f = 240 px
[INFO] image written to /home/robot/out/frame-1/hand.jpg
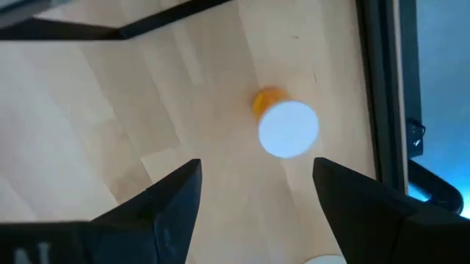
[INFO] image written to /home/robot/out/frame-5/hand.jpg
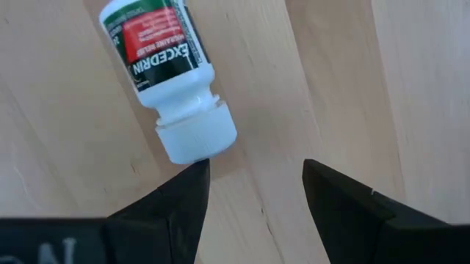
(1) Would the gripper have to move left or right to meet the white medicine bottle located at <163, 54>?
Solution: My answer: left.
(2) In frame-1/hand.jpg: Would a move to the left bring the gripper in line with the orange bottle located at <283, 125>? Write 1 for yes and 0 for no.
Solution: 0
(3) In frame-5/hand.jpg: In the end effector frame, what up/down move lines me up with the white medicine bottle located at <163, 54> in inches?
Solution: That's 2.0 inches up, gripper frame.
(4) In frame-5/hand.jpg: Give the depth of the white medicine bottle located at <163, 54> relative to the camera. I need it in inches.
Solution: I'd say 3.4 inches.
